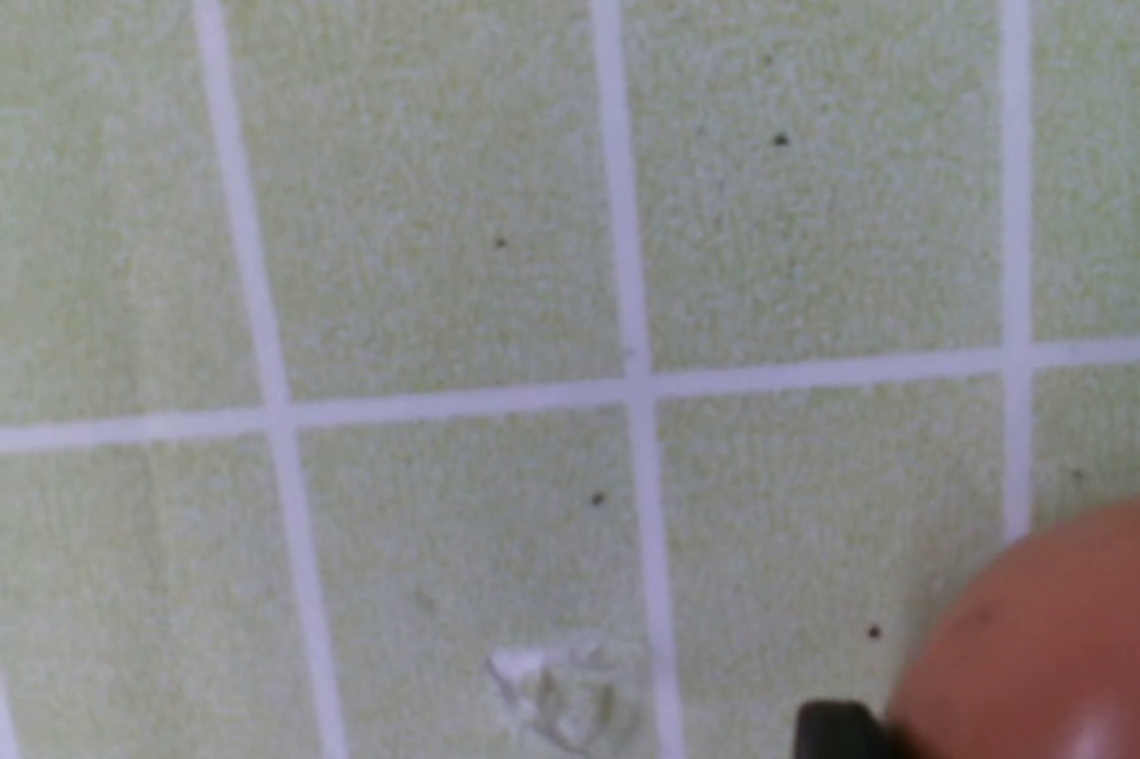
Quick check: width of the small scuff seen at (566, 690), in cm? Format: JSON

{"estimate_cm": 1.7}

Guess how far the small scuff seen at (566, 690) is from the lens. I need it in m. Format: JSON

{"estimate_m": 0.142}

